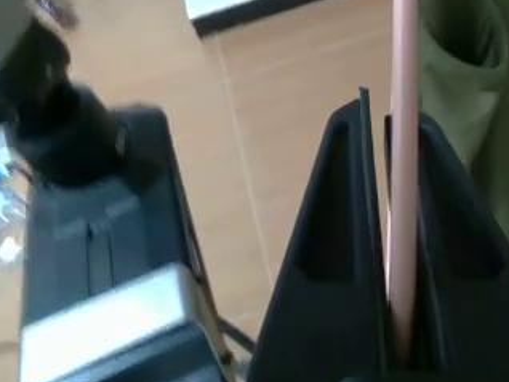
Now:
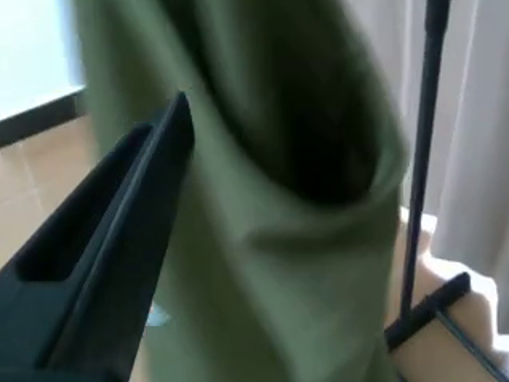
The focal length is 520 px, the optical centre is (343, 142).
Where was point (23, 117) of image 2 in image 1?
[221, 14]
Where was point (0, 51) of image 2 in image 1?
out of view
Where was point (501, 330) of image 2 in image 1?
out of view
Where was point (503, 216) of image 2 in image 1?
out of view
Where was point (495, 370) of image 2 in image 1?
out of view
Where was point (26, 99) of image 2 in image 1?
out of view
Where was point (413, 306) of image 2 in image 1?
out of view
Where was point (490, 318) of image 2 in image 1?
out of view
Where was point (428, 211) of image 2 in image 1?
out of view
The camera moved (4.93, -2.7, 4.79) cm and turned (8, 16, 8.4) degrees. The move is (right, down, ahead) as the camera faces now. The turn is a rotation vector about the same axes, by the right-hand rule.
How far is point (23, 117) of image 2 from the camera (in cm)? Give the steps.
Same point in image 1: (221, 14)
Lens distortion: too large to triangulate
Estimated depth: about 167.2 cm
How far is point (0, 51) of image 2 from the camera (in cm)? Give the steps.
Same point in image 1: out of view, so can't triangulate
Estimated depth: about 154.7 cm
